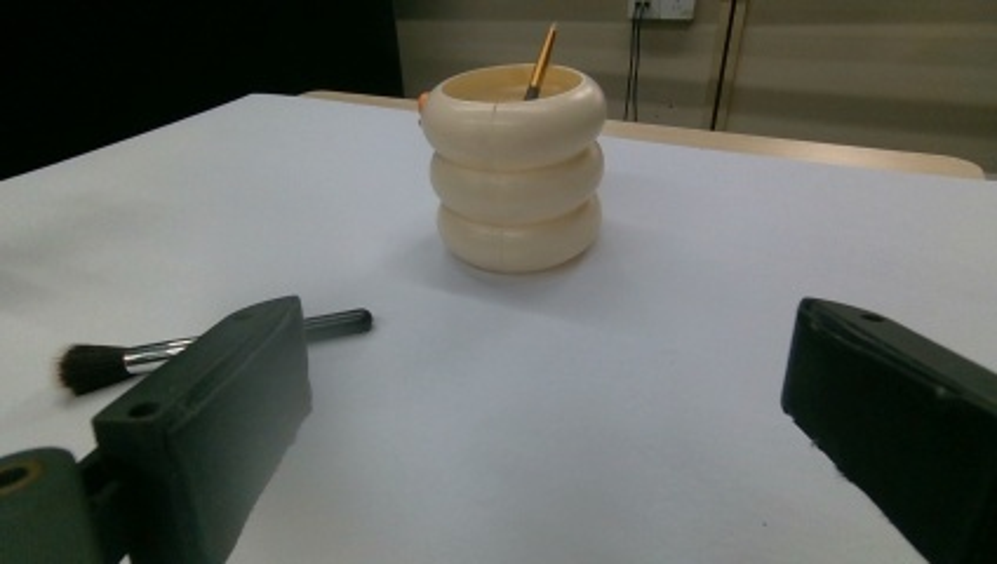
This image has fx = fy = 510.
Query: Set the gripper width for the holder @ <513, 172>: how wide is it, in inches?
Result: 4 inches
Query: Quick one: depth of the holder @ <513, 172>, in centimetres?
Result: 26 centimetres
